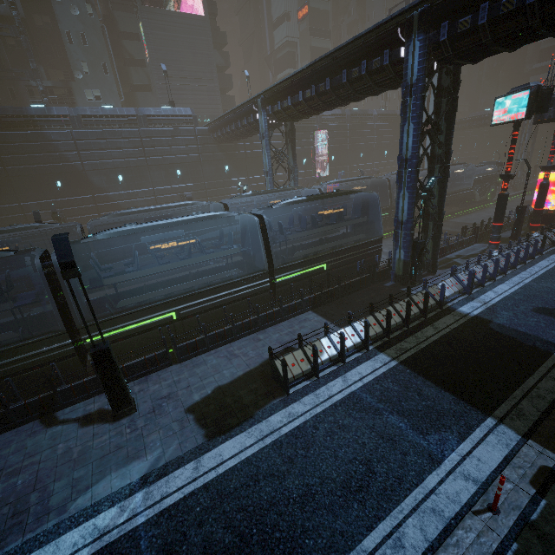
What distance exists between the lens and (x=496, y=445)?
6730 millimetres

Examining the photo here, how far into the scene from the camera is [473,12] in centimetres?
1002

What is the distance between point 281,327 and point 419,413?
20.8 ft

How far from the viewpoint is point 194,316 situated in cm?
1232

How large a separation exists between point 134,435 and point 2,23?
49272mm

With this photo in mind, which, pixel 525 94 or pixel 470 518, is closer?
pixel 470 518

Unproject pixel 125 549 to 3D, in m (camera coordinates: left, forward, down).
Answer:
(3.03, 5.52, 5.41)

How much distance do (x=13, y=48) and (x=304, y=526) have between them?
172 ft

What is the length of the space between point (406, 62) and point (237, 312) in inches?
531

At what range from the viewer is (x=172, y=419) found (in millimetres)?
8391

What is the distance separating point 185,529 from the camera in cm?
574

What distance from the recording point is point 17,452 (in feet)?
25.7

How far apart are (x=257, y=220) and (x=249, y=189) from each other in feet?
86.0

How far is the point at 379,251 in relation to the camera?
1764 cm

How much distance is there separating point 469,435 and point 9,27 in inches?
2008

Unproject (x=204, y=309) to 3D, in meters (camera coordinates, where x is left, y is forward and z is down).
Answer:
(3.28, 12.44, 1.42)

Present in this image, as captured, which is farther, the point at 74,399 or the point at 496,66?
the point at 496,66

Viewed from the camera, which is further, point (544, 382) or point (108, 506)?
point (544, 382)

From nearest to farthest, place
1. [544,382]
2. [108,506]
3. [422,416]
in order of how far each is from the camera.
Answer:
[108,506] → [422,416] → [544,382]

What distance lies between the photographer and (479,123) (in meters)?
51.6

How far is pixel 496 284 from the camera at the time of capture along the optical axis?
47.4 feet

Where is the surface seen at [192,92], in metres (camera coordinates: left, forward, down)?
(12.50, 40.59, -27.08)

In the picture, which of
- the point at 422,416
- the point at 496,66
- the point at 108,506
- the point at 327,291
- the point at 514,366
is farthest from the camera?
the point at 496,66
